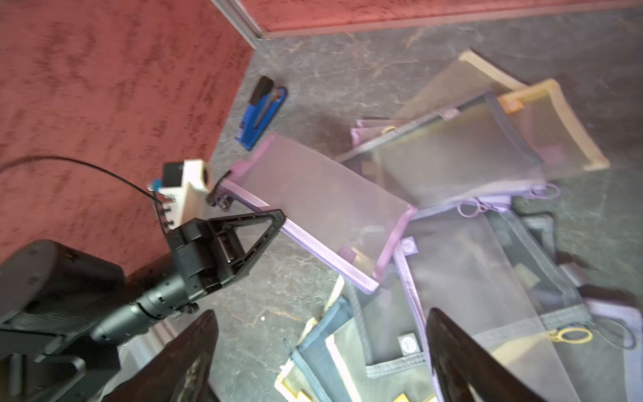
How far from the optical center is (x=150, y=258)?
60.8 cm

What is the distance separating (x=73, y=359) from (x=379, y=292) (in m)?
0.31

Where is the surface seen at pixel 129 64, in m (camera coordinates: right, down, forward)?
(-0.394, -0.260, 0.469)

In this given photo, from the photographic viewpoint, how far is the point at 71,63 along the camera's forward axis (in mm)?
408

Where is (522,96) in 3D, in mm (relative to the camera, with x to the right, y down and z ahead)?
(255, -117, 279)

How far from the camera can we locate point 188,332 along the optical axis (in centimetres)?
7.9

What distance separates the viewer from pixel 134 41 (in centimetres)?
46.7

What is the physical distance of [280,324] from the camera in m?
0.39

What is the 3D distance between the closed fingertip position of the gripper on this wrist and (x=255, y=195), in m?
0.21

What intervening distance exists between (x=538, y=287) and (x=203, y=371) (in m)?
0.33

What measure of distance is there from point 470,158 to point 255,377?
0.47m

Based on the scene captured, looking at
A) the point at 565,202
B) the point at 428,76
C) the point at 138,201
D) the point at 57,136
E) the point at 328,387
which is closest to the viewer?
the point at 565,202

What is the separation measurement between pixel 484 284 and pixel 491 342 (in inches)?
2.30

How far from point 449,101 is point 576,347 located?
306 millimetres

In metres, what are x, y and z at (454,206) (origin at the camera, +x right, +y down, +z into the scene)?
(0.182, 0.011, 0.298)

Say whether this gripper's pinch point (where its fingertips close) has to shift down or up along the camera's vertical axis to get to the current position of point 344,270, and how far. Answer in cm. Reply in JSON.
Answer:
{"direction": "down", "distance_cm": 2.3}

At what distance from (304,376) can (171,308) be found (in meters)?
0.22

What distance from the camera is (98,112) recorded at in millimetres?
452

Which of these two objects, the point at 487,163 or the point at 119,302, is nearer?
the point at 119,302

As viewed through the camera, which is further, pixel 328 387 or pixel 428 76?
pixel 428 76

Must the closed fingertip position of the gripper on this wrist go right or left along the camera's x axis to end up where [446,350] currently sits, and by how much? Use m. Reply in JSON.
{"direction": "right", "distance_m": 0.046}

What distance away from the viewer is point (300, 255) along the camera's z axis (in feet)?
1.33

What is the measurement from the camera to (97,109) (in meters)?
0.45

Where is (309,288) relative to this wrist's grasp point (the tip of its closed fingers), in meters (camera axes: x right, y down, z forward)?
(-0.013, 0.093, 0.286)

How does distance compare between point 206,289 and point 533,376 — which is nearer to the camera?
point 206,289

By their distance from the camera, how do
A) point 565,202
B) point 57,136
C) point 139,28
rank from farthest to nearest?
1. point 139,28
2. point 57,136
3. point 565,202

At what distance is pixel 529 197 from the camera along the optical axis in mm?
267
